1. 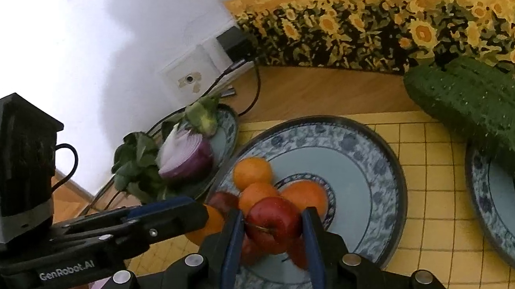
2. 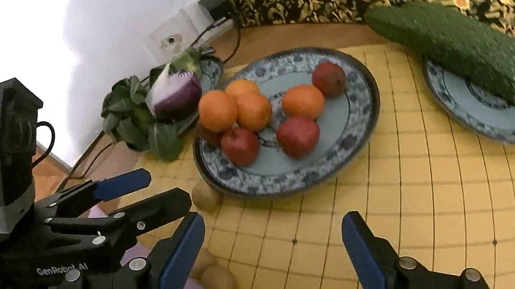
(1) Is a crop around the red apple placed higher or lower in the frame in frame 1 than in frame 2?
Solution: lower
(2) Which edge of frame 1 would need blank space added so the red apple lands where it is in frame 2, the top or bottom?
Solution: bottom
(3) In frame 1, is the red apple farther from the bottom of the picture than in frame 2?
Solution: no
